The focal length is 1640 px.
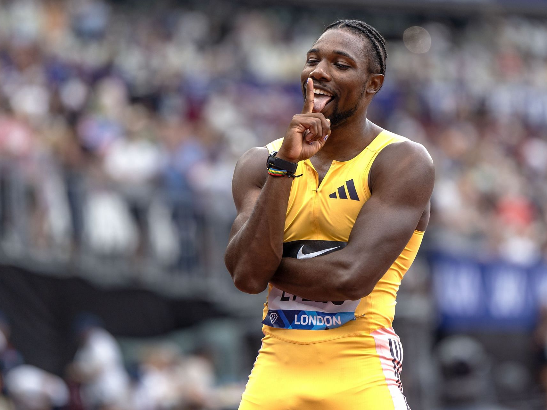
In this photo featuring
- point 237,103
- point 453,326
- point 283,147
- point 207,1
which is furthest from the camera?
point 207,1

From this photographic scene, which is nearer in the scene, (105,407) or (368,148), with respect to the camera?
(368,148)

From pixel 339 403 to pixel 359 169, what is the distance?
1.03 m

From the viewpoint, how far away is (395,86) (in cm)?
3536

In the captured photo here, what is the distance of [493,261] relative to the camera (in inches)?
954

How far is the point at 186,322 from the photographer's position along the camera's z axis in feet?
68.6

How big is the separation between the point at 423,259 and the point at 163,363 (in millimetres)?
4654

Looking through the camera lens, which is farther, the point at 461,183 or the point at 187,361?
the point at 461,183

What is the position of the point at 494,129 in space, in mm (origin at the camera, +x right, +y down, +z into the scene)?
(4993, -1707, 37118)

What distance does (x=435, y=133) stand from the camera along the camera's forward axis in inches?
1358

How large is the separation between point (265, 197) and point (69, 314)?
43.2 ft

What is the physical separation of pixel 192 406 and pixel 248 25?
17349mm

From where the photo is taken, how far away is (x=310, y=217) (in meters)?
6.95

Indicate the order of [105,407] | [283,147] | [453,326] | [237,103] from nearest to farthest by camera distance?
[283,147]
[105,407]
[453,326]
[237,103]

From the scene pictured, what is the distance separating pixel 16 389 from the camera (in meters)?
17.4

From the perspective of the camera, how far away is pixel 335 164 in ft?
23.4

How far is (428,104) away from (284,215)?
98.0 ft

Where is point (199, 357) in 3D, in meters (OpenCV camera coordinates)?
(-0.90, 1.86, 20.01)

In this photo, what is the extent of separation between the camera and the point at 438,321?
74.1 ft

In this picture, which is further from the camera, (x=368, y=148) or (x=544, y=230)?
(x=544, y=230)

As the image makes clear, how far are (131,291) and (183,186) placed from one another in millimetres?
1873

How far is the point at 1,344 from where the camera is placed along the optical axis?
1762 cm

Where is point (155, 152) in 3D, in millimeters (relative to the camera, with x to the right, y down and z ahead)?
(-1647, -729, 23029)
